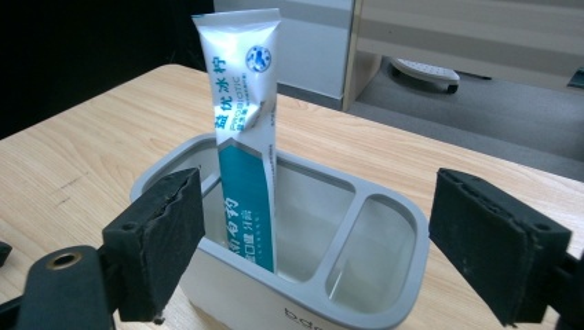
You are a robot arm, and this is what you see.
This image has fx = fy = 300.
The spot at (97,164) sits 33.9 cm from the camera.
The 3D distance between the grey two-compartment holder located at (241,294) and the spot at (139,149) comes to 27.8 cm.
Looking through the camera, the spot at (137,80) is about 49.8 cm away.
Checking the grey two-compartment holder located at (241,294) against the spot at (510,63), the farther from the camera turns out to be the spot at (510,63).
The 3D distance between the spot at (79,54) and the spot at (97,164) comes to 112.3 cm.
Looking through the camera, the spot at (79,54) is about 117.0 cm away.
